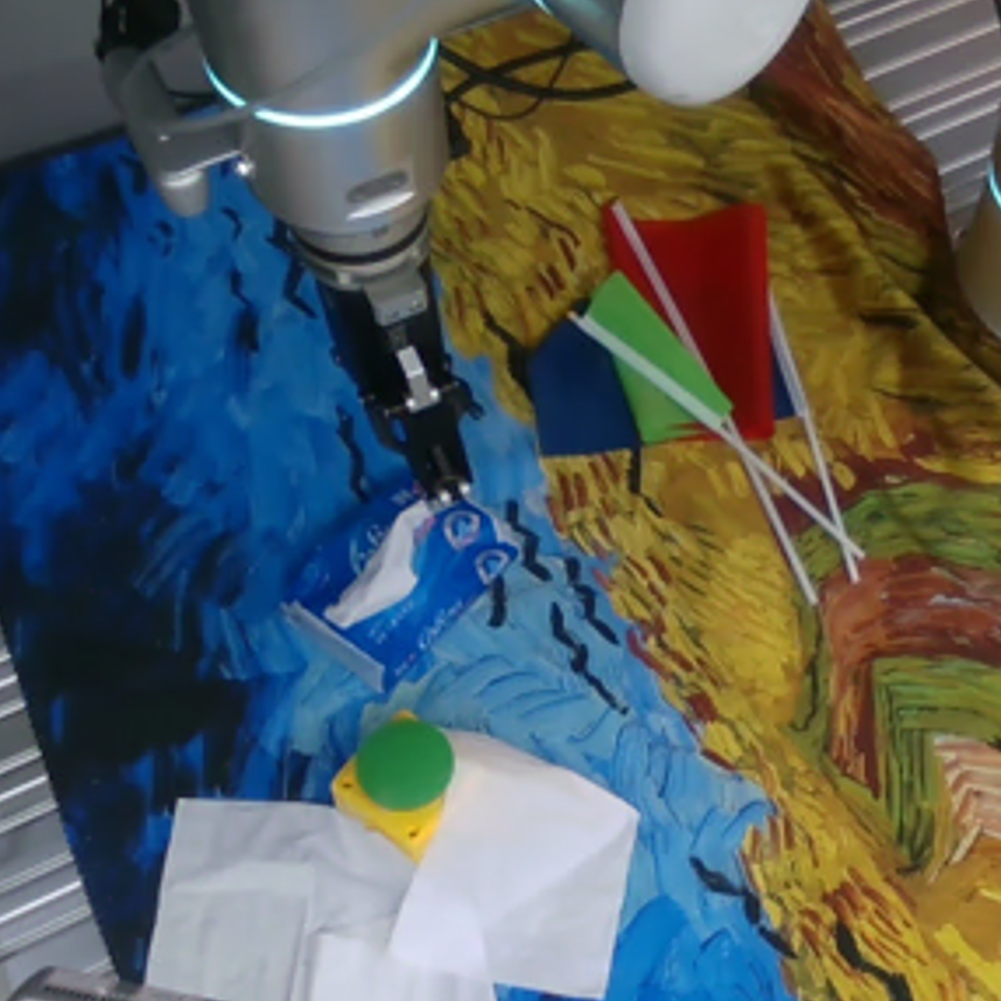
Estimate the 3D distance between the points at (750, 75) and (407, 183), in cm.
16.9
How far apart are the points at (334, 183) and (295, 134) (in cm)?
2.6
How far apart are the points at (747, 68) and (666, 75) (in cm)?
4.2
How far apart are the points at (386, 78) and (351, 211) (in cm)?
7.4
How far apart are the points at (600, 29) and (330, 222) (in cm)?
16.9
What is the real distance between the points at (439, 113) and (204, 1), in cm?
12.5
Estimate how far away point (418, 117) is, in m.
0.716
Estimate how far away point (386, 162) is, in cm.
71.6
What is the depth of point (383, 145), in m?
0.707
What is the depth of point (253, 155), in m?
0.716
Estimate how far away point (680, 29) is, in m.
0.621
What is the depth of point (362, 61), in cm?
66.3
